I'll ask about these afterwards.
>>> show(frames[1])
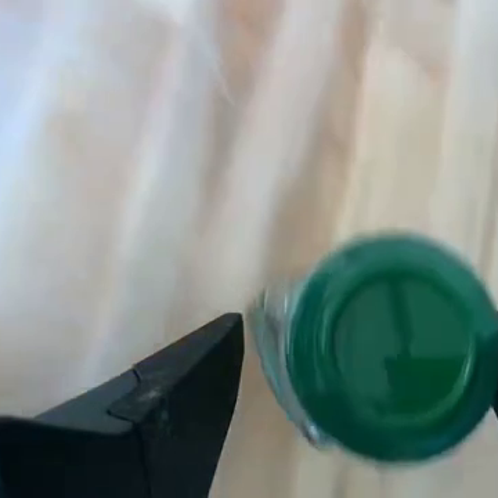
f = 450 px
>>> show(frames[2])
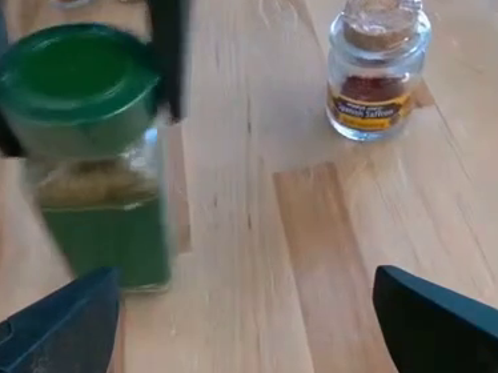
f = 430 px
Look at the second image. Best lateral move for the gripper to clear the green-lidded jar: right.
